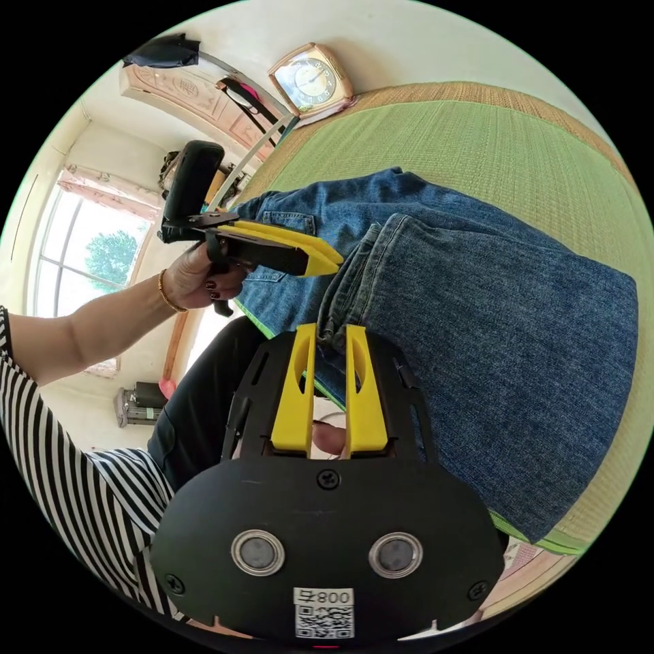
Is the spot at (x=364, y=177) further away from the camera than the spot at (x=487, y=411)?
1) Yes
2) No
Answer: 1
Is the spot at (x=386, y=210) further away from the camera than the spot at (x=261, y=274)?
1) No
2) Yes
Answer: 1
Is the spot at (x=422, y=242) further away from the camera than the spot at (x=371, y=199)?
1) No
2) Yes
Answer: 1
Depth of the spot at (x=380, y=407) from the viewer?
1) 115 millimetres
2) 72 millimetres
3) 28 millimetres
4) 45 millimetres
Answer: 2
